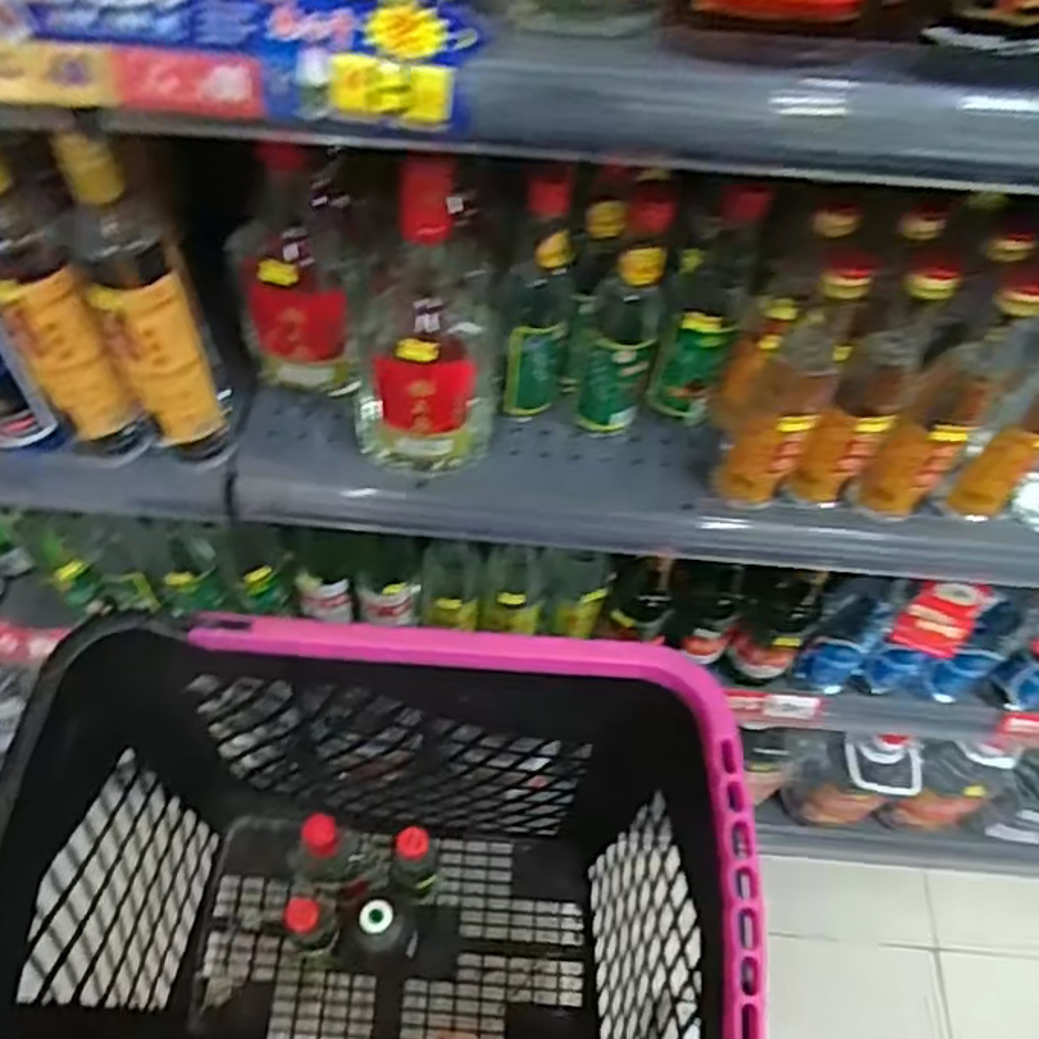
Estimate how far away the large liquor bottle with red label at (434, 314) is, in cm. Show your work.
Edge pixels: (426, 156), (424, 471)
True span ≈ 22.1 cm
Span in pixels = √((426 − 424)² + (471 − 156)²) = 315 px
Focal length ≈ 870 px
Depth = focal length × true span / span in pixels = 870 × 22.1 / 315 = 61.0 cm
